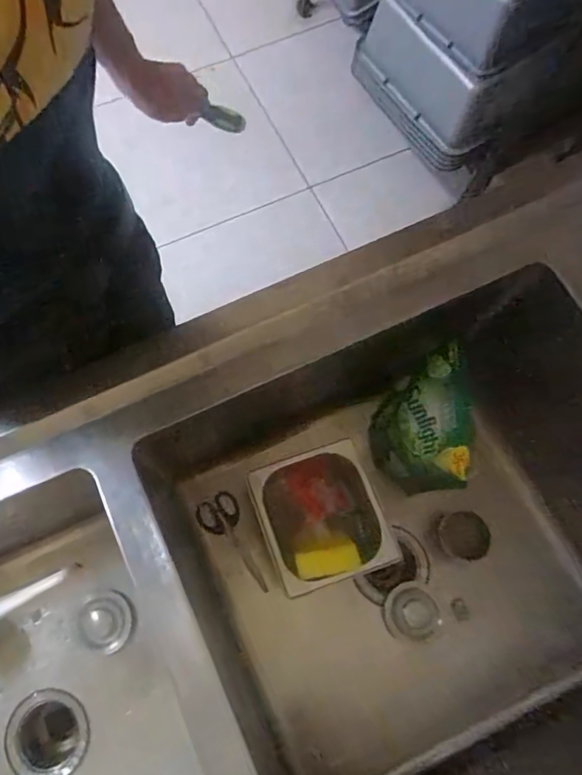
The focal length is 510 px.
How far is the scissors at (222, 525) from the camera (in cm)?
77.8
